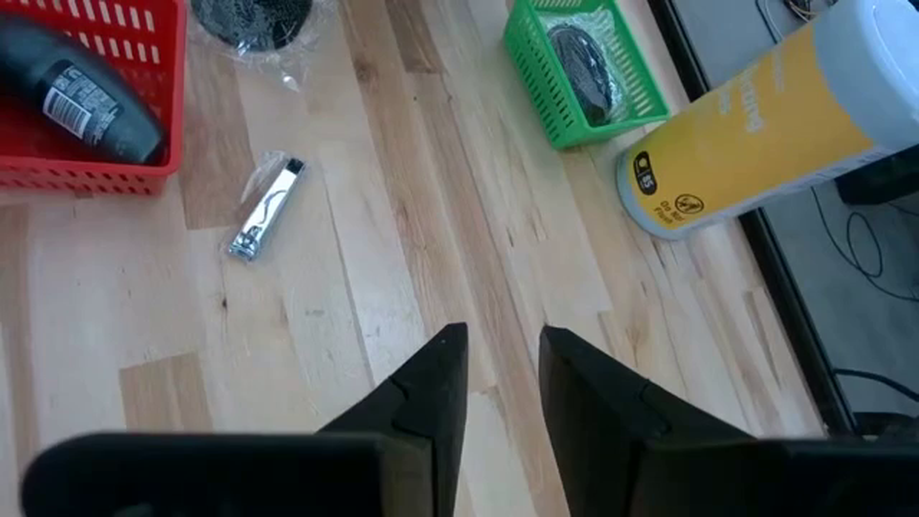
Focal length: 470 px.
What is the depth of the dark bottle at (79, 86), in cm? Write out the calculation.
Real size ≈ 4.1 cm
Edges: (53, 120), (102, 58)
Size in the image = √((102 − 53)² + (120 − 58)²) = 79 px
Distance from the camera = focal length × real size ÷ size in the image = 470 × 4.1 ÷ 79 = 24.4 cm
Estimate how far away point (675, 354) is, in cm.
42.2
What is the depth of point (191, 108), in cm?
30.6
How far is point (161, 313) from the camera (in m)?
0.27
